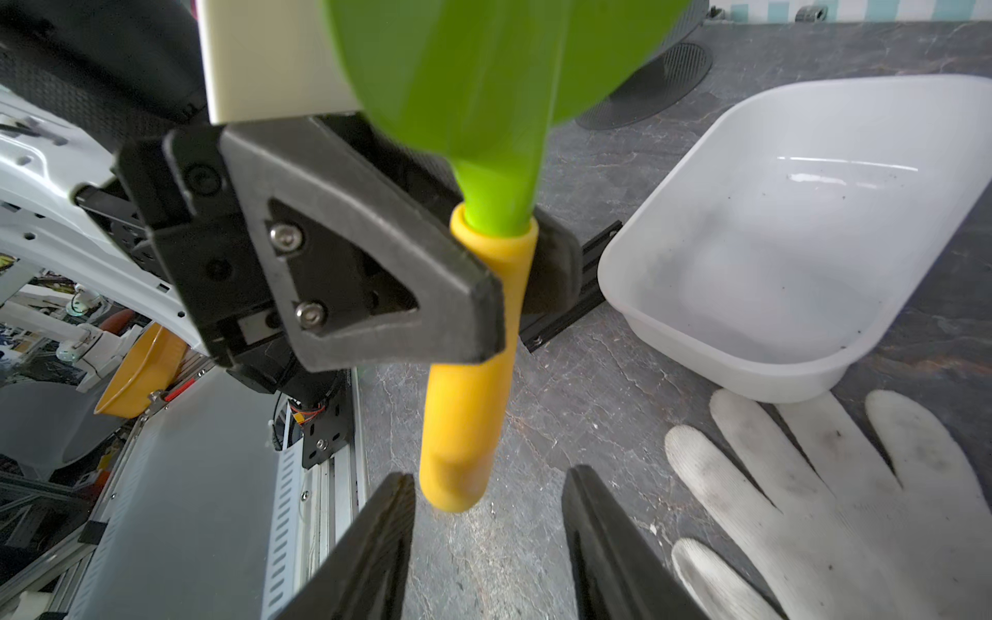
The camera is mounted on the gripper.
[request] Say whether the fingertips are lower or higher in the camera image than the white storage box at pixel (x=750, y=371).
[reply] lower
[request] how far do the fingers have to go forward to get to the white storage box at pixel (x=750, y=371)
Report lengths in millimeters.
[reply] 97
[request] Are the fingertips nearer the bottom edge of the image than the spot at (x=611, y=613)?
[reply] no
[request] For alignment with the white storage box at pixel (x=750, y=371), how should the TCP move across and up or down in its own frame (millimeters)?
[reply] right 147, down 33
